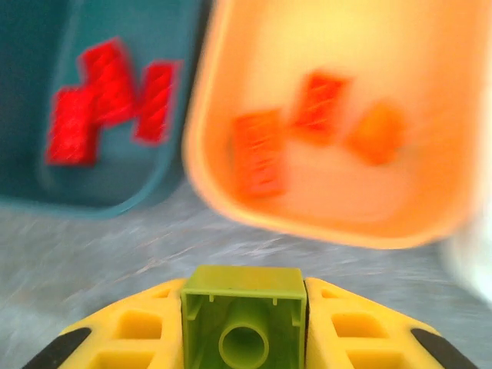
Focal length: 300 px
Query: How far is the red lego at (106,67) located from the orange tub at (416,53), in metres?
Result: It comes to 0.250 m.
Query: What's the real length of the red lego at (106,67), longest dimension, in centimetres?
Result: Around 6.9 cm long.
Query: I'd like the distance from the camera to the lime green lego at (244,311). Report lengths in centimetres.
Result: 7.5 cm, roughly.
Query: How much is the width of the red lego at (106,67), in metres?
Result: 0.034 m
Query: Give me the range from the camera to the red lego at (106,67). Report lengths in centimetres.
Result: About 25.0 cm from the camera.
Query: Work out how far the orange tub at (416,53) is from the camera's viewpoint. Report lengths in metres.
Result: Looks like 0.232 m.
